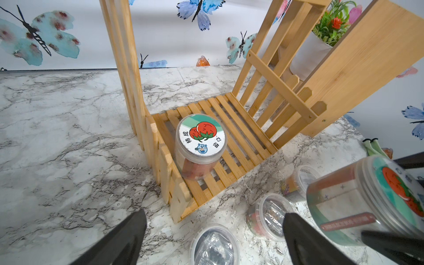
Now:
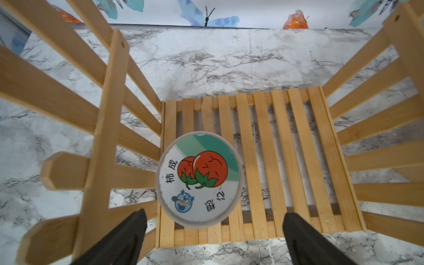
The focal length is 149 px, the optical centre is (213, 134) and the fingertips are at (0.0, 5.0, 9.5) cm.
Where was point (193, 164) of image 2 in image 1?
[197, 130]
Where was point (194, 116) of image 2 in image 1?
[165, 125]
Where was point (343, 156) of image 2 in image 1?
[255, 121]
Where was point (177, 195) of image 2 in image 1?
[197, 146]
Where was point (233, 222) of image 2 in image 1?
[221, 175]
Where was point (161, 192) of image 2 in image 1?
[187, 148]
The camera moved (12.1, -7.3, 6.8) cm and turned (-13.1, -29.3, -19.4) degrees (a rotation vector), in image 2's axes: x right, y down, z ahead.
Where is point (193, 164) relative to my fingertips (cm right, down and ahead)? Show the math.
Same point in image 1: (197, 130)
Lens distortion: small
Without the rotation = (197, 130) rotated by (13.1, 29.3, 19.4) degrees = (286, 101)
Disparity in x = 286 − 193 = 93 px
Pixels from centre = 286 − 213 = 73 px
Depth = (focal length × move right − pixels from centre × move ahead) / disparity = (149 × 12.1 − 73 × 6.8) / 93 = (1802.9 − 496.4) / 93 = 1306.5 / 93 = 14.0 cm
Right of the camera ≈ -1.9 cm
Down from the camera ≈ 2.6 cm
From the fingertips = (right, down, depth) − fingertips = (-1.9, 2.6, 14.0) − (0.0, 5.0, 9.5) = (-1.9, -2.4, 4.5) cm
If I closed now, would that point be between the fingertips? no
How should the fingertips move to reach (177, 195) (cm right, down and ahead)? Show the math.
Same point in image 1: (197, 146)
Lens distortion: small
Without the rotation = (197, 146) rotated by (13.1, 29.3, 19.4) degrees = (279, 119)
Disparity in x = 279 − 177 = 102 px
Pixels from centre = 279 − 213 = 66 px
Depth = (focal length × move right − pixels from centre × move ahead) / disparity = (149 × 12.1 − 66 × 6.8) / 102 = (1802.9 − 448.8) / 102 = 1354.1 / 102 = 13.3 cm
Right of the camera ≈ -3.2 cm
Down from the camera ≈ 5.0 cm
From the fingertips = (right, down, depth) − fingertips = (-3.2, 5.0, 13.3) − (0.0, 5.0, 9.5) = (-3.2, 0.0, 3.8) cm
If I closed now, would that point be between the fingertips? no
